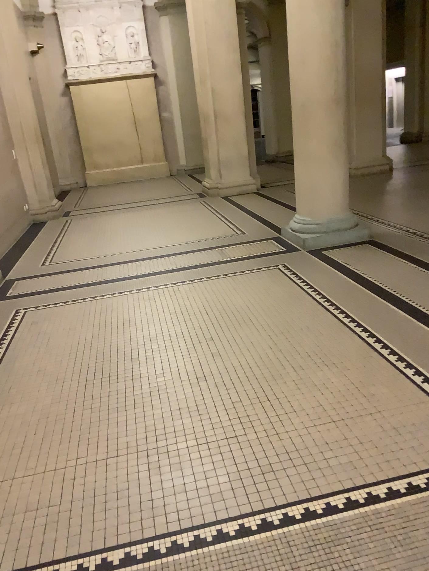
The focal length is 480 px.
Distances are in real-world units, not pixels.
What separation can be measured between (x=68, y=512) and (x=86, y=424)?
575mm

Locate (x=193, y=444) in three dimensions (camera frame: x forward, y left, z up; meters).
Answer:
(2.15, 0.09, -0.71)

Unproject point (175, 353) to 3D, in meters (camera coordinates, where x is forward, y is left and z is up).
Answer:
(3.01, 0.24, -0.43)

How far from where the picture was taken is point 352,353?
9.07 ft

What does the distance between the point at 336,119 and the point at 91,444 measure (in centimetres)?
379

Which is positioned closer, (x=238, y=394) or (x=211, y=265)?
(x=238, y=394)

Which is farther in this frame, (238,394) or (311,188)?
(311,188)

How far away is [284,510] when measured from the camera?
68.3 inches

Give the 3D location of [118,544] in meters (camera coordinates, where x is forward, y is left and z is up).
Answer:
(1.67, 0.33, -0.89)

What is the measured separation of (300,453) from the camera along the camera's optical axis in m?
2.01

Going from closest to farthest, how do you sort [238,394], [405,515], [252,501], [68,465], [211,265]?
[405,515], [252,501], [68,465], [238,394], [211,265]

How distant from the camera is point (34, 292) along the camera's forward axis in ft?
14.8

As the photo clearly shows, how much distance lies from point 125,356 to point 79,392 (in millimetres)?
444

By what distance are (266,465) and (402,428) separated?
62 cm

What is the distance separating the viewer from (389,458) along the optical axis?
1.92 m

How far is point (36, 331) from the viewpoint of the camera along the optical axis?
12.0ft

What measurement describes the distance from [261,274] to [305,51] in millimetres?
2109

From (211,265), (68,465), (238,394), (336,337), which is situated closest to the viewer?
(68,465)

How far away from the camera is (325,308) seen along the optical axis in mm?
3429

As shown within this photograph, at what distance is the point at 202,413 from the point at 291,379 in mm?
526

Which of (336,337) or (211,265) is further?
(211,265)

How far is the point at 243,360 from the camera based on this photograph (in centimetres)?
283

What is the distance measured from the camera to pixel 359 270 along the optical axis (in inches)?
162
